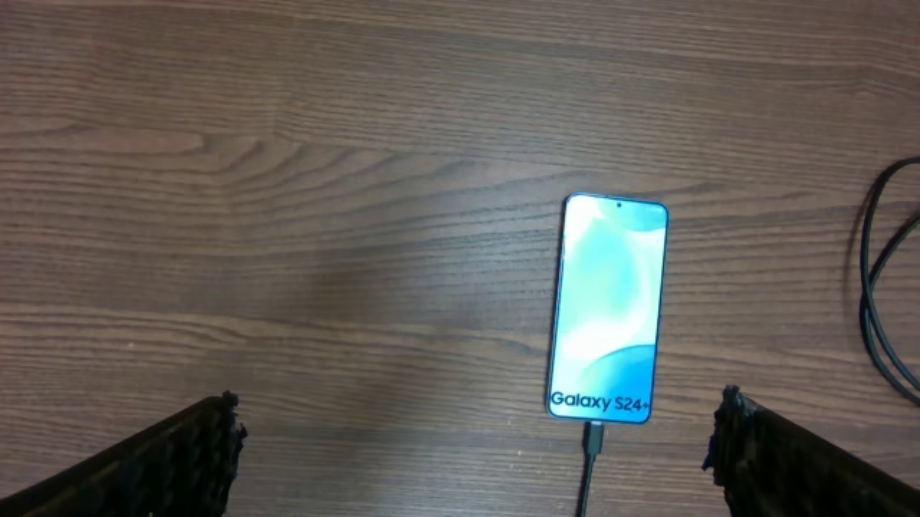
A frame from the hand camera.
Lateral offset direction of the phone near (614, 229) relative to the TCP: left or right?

That's right.

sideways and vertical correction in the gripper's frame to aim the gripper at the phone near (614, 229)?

Move the gripper 10.8 cm to the right and 5.3 cm down.

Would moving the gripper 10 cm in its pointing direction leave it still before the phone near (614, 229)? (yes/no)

Yes

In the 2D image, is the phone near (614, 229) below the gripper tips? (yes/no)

No.

